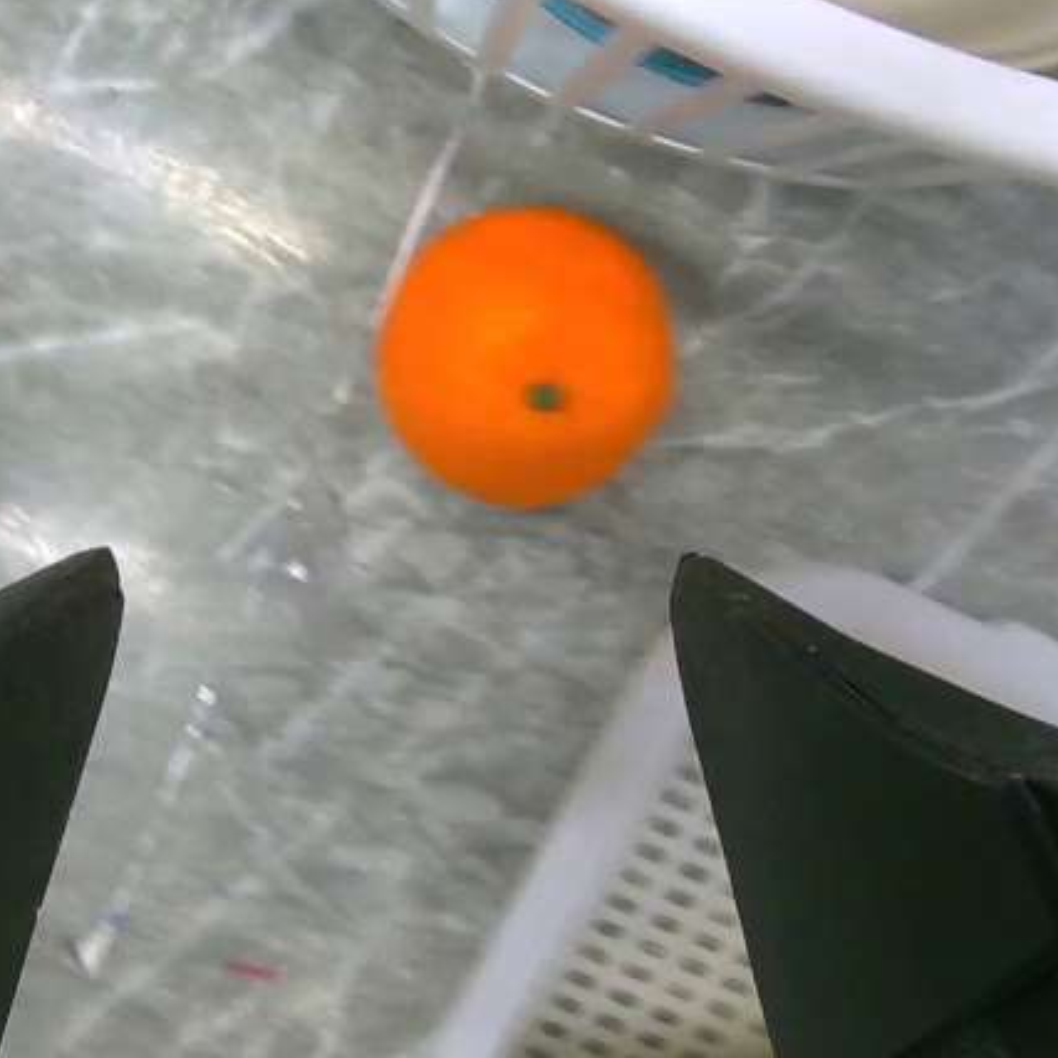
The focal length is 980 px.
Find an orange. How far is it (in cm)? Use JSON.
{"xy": [526, 355], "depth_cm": 23.0}
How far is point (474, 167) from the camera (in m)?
0.285
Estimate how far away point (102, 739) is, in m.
0.298
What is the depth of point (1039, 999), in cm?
6.4
